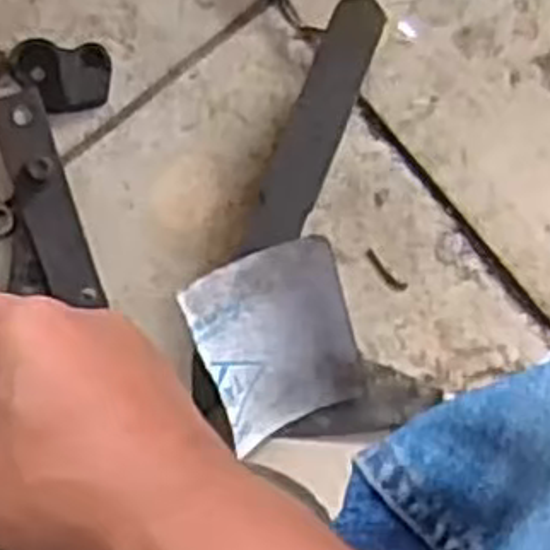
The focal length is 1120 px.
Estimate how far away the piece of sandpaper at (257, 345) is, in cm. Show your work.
Endpoints: (245, 255), (309, 415)
Actual span ~ 9.4 cm
Span in pixels = sqrt((309 - 245)**2 + (415 - 255)**2) = 172 px
Depth = focal length * actual span / span in pixels = 1120 * 9.4 / 172 = 61.2 cm
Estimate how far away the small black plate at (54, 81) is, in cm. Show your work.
Endpoints: (10, 73), (112, 73)
Actual span ~ 5.7 cm
Span in pixels = 112 - 10 = 102 px
Depth = focal length * actual span / span in pixels = 1120 * 5.7 / 102 = 62.6 cm
